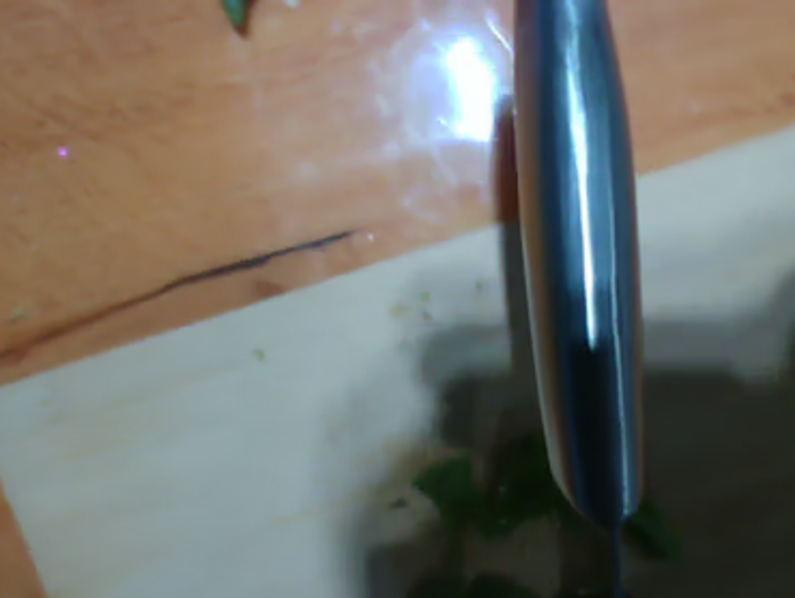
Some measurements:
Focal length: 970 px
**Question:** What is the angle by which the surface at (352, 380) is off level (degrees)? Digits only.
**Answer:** 0

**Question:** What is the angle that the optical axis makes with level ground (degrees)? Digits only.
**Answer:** 85

